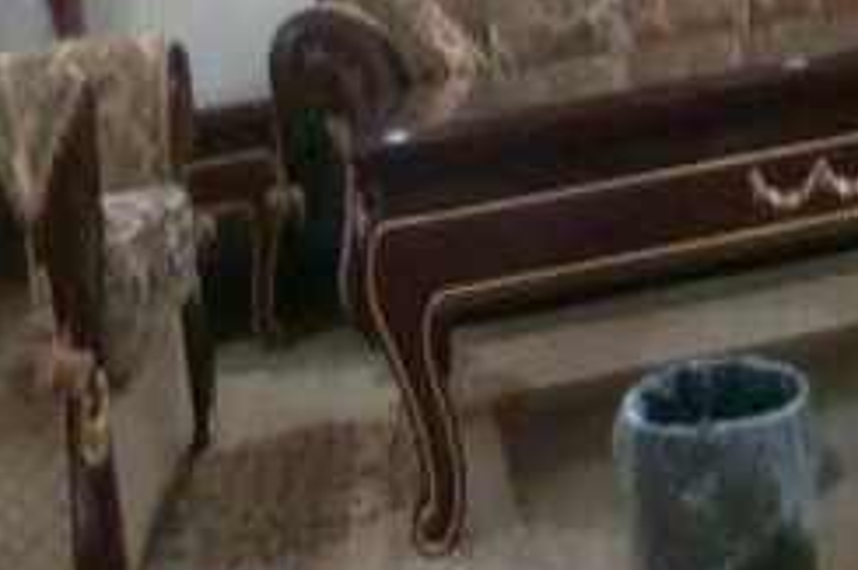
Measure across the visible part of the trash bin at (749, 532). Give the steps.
Physical span ≈ 20.4 cm
Edges: (634, 548), (815, 524)
Span in pixels = sqrt((815 - 634)^2 + (548 - 524)^2) = 183 px
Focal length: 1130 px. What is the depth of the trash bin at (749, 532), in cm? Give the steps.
Distance from the camera = focal length * physical span / span in pixels = 1130 * 20.4 / 183 = 126.0 cm
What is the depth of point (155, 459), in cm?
193.7
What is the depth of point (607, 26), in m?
3.23
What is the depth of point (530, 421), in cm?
223.0
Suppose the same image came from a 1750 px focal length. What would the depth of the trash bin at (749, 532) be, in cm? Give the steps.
Distance from the camera = focal length * physical span / span in pixels = 1750 * 20.4 / 183 = 195.1 cm
